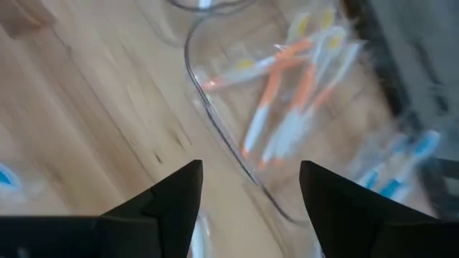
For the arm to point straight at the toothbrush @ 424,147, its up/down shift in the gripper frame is 46 mm down.
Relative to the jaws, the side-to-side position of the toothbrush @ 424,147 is 193 mm to the right.
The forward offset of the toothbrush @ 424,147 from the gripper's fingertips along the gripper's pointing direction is 124 mm.
